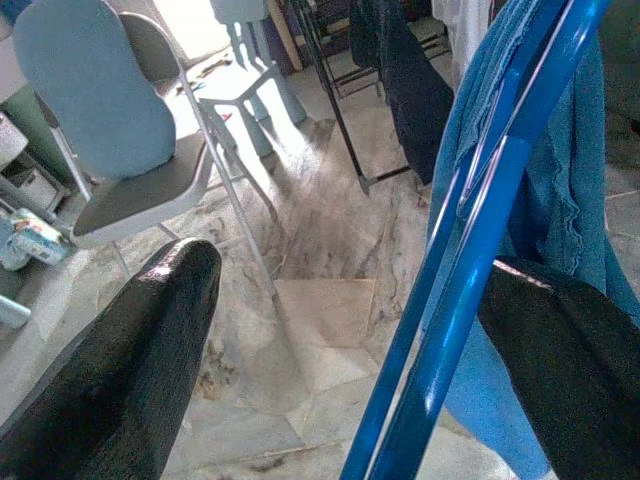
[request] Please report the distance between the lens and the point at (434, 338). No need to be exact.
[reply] 7 centimetres.
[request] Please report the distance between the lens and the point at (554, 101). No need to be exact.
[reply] 8 centimetres.
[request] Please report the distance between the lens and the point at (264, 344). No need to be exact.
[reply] 107 centimetres.
